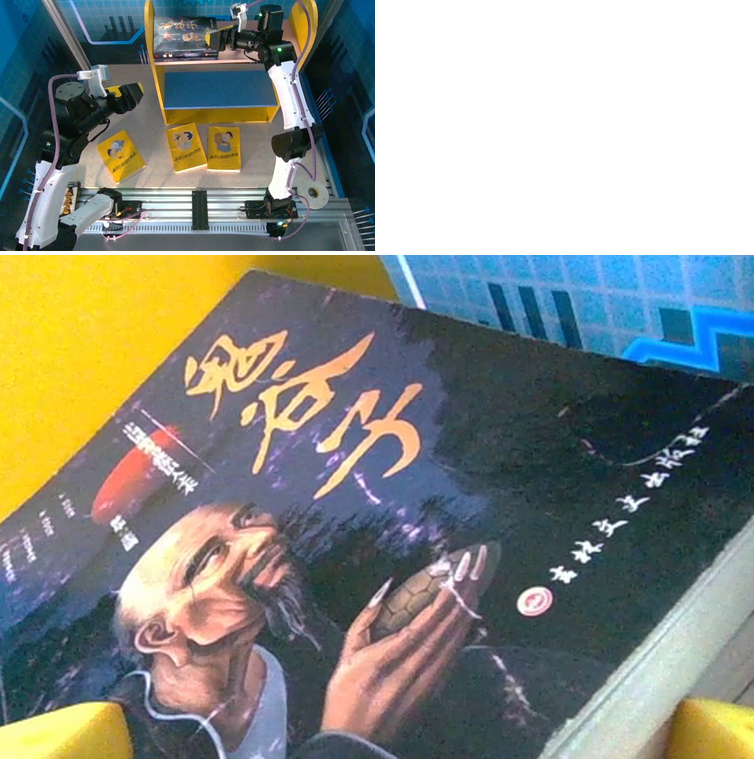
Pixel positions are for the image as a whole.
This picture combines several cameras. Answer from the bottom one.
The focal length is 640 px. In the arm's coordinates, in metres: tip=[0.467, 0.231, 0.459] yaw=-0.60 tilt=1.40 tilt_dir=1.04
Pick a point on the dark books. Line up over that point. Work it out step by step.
Dark books: at (399, 592)
Where the gripper would land: (405, 749)
Gap right in the picture ≈ 0.001 m
Gap up in the picture ≈ 0.031 m
Picture right, in the arm's axes = (cos(yaw), sin(yaw)) = (cos(-0.60), sin(-0.60)) = (0.825, -0.565)
Picture up, in the arm's axes = (-sin(yaw), cos(yaw)) = (0.565, 0.825)
Move = gap right * picture right + gap up * picture up = 0.001 * (0.825, -0.565) + 0.031 * (0.565, 0.825) = (0.018, 0.025) m
New position = tip + move = (0.467, 0.231) + (0.018, 0.025) = (0.485, 0.256) m
Length of the move = sqrt(0.018^2 + 0.025^2) = 0.031 m
Lined up before the move (within 0.02 m)? 0.031 >= 0.02, so no
